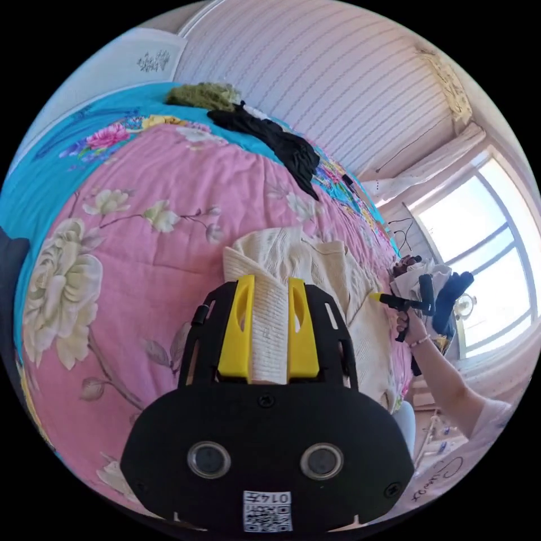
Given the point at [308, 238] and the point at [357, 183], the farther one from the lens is the point at [357, 183].
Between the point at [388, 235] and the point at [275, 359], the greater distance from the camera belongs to the point at [388, 235].
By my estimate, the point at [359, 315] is 38.3 centimetres from the camera.
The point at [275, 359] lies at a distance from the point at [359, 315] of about 30.4 centimetres.
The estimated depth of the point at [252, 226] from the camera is 29.8 centimetres.
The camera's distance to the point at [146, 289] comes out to 15.8 centimetres.
